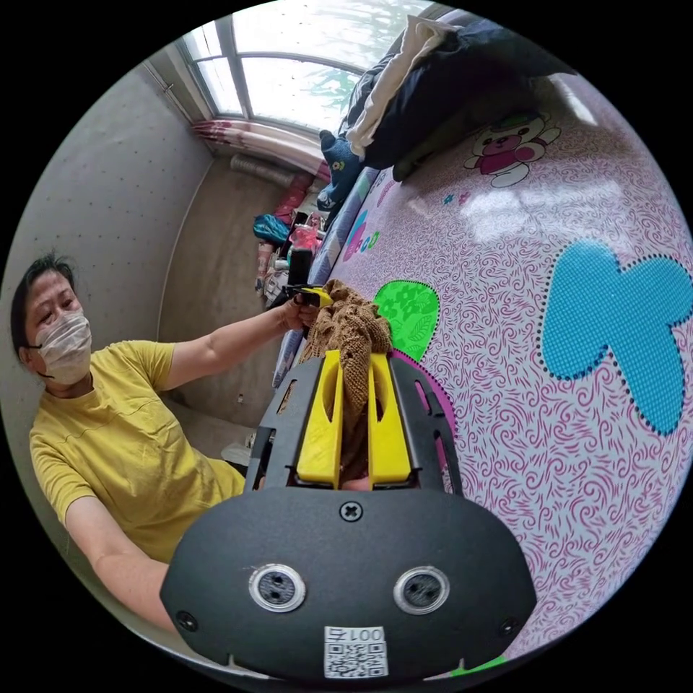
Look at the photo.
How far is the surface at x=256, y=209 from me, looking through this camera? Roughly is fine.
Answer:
About 263cm from the camera.
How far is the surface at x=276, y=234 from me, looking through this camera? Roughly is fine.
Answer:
About 246cm from the camera.
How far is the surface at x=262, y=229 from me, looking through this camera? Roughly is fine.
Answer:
About 242cm from the camera.
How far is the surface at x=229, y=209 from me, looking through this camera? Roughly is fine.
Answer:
About 249cm from the camera.
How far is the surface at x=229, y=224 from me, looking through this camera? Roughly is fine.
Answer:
About 260cm from the camera.
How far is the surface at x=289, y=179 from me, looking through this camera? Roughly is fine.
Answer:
About 239cm from the camera.
